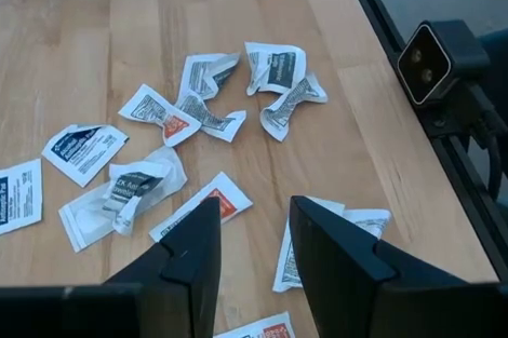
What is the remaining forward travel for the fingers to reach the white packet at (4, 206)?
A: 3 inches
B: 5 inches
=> B
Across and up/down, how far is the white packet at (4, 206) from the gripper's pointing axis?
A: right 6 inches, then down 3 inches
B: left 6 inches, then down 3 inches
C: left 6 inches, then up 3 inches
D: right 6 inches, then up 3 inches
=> B
